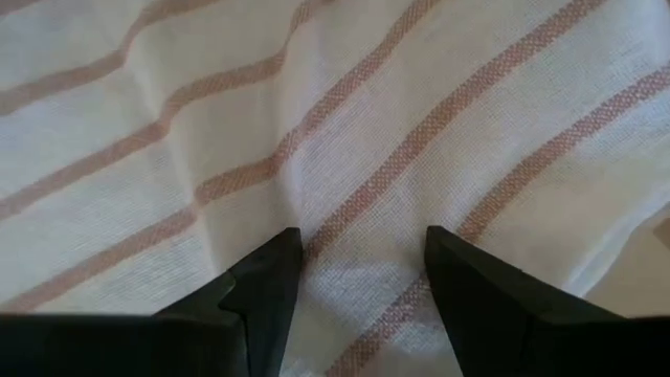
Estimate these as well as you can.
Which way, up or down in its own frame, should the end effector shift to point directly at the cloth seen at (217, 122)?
up
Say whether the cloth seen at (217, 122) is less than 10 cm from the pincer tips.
yes
